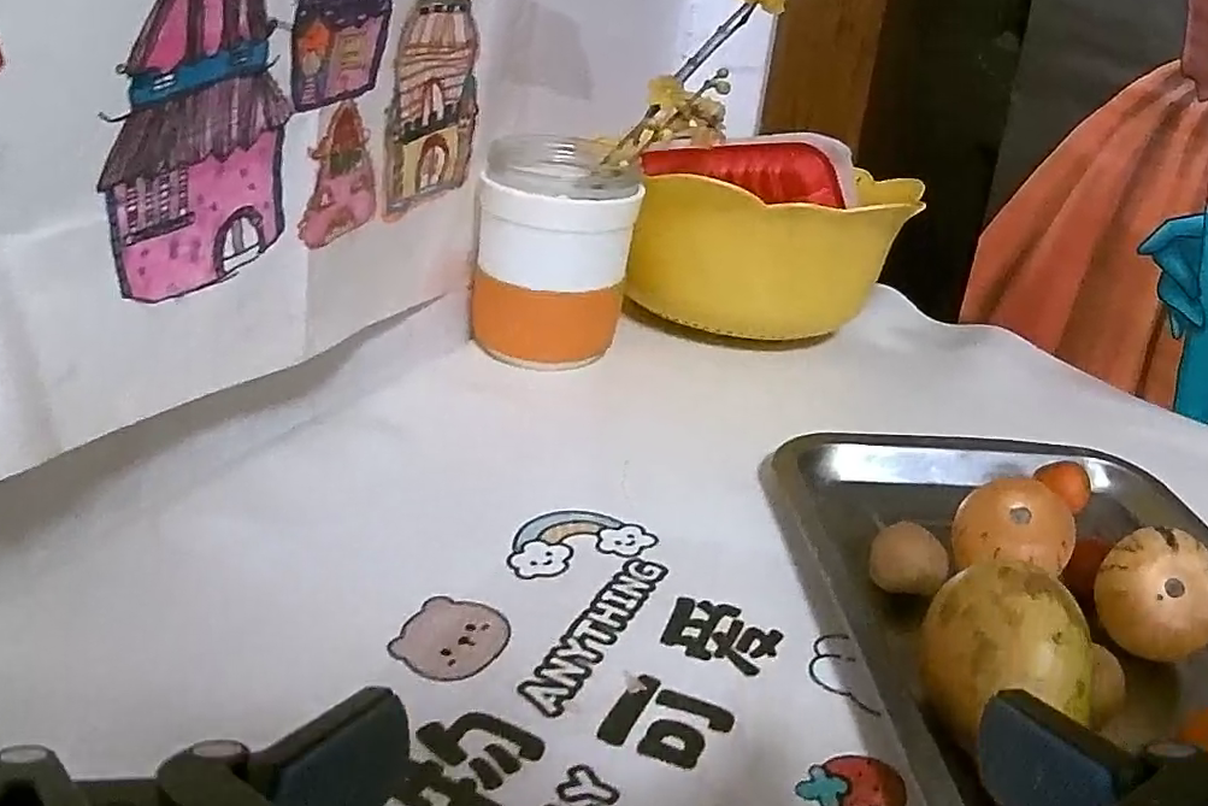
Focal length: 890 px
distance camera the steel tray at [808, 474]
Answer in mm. It's roughly 393 mm from the lens.
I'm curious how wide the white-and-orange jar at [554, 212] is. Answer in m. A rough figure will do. 0.08 m, roughly.
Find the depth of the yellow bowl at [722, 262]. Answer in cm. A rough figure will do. Somewhere near 48 cm.
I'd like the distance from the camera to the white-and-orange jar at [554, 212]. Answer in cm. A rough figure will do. That's 41 cm.
